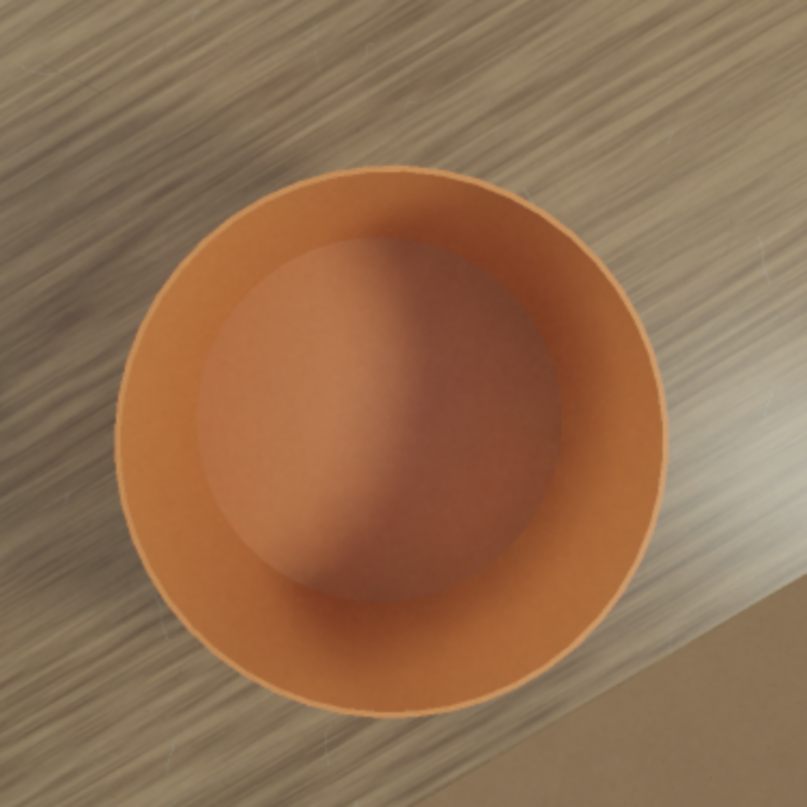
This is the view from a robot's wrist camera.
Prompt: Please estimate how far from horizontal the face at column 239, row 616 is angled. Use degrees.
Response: 86

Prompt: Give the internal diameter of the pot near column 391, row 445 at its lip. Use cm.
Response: 15.0

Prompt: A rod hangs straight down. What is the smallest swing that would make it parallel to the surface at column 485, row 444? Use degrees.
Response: 90

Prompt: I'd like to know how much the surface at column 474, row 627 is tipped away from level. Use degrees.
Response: 85

